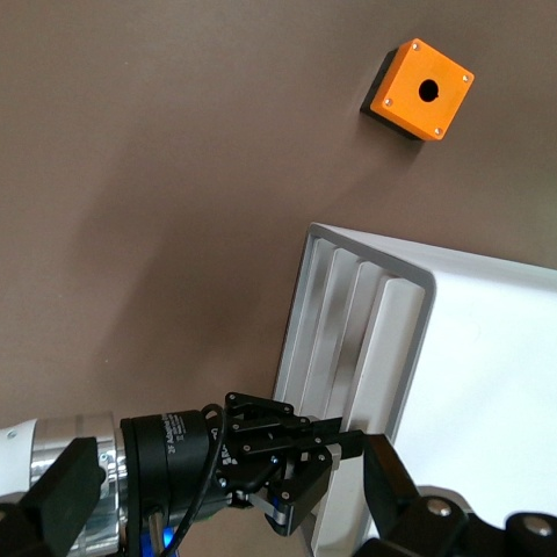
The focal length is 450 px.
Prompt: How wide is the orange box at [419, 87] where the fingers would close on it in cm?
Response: around 9.3 cm

